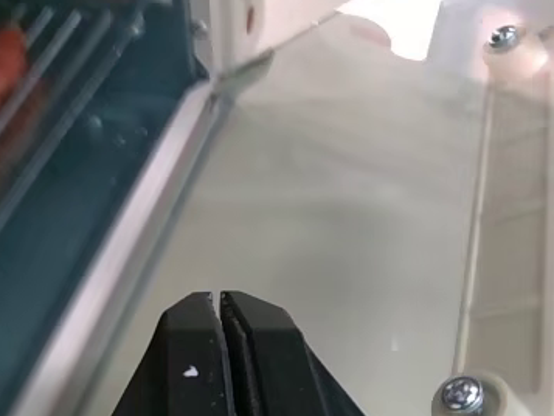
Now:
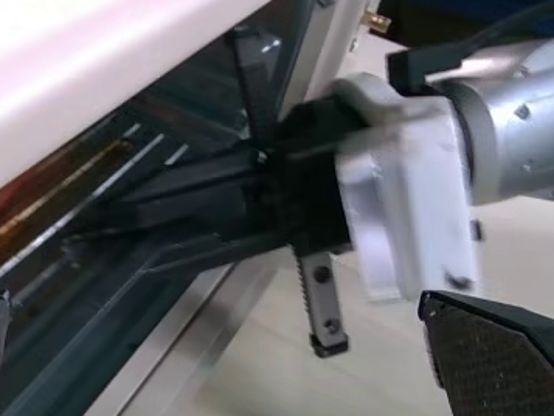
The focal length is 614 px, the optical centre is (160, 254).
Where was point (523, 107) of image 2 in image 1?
out of view
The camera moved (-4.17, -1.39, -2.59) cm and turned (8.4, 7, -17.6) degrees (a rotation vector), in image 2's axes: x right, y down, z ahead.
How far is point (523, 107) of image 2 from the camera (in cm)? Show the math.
Match in image 1: out of view, so can't triangulate
Depth ≈ 20.3 cm
